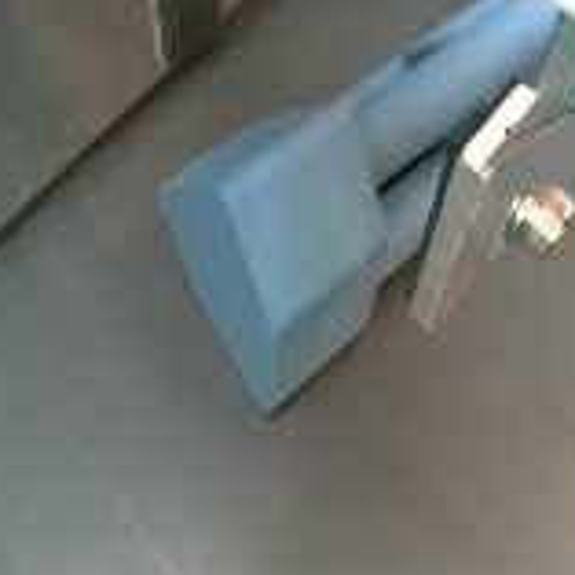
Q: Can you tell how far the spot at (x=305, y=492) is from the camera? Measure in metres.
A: 0.178
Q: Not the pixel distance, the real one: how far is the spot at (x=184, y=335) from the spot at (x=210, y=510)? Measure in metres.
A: 0.046
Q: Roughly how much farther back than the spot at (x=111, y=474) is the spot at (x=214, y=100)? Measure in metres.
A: 0.061
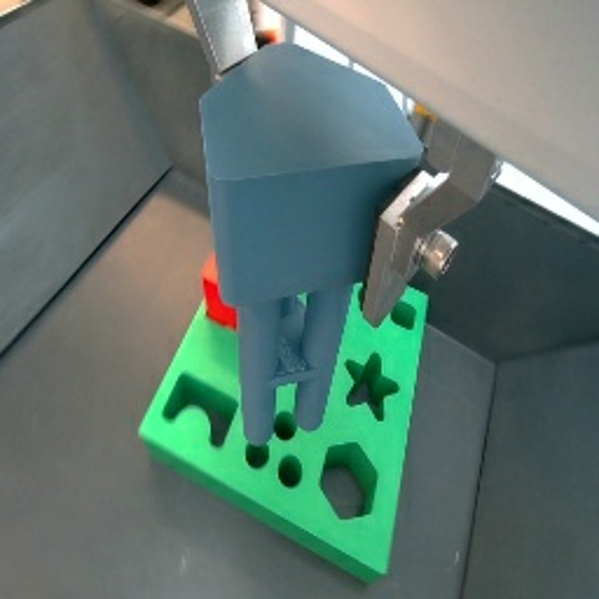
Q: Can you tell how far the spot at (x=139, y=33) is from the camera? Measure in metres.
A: 0.480
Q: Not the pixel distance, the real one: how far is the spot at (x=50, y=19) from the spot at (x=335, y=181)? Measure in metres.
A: 0.517
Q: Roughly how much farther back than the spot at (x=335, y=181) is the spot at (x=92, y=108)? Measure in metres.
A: 0.359
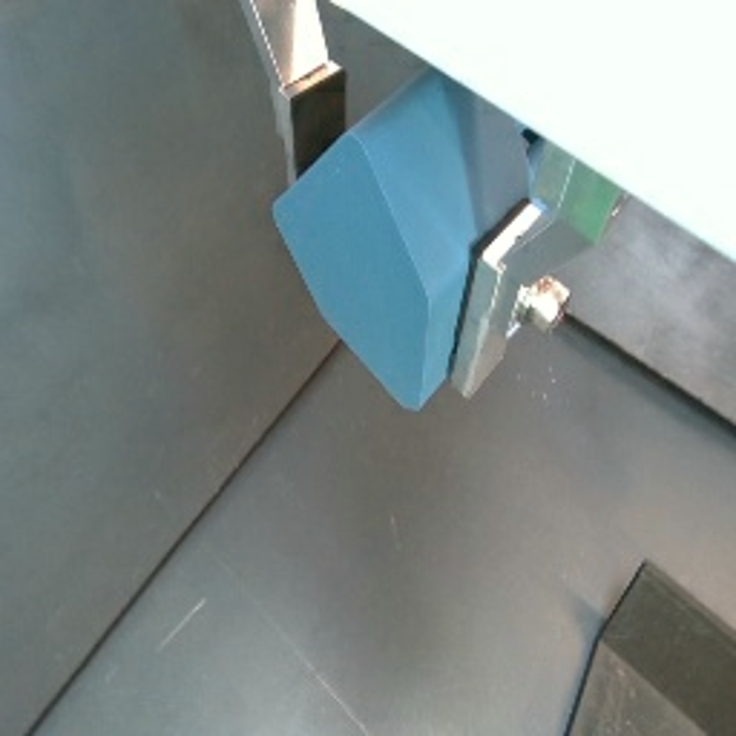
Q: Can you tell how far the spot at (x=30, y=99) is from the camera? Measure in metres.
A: 0.211
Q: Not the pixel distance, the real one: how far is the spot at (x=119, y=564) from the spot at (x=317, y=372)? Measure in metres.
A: 0.147
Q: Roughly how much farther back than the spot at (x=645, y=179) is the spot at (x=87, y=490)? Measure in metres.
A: 0.160
